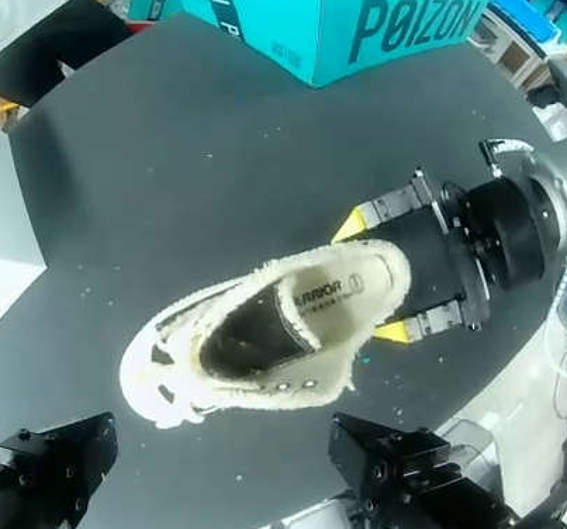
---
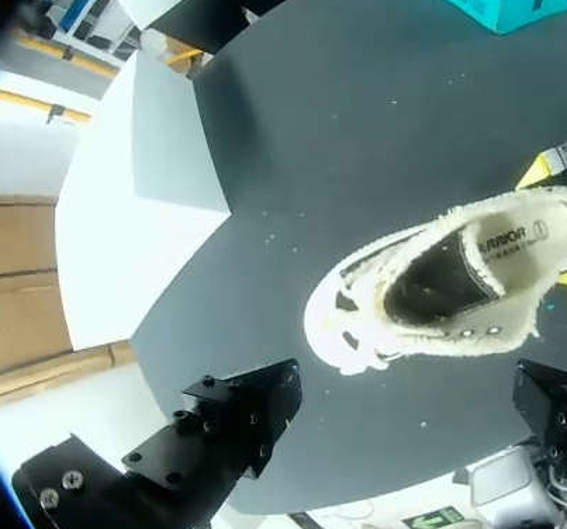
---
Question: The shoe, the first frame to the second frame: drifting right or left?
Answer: Right

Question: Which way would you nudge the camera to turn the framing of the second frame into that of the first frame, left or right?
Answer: Right

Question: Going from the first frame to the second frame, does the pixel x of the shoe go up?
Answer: Yes

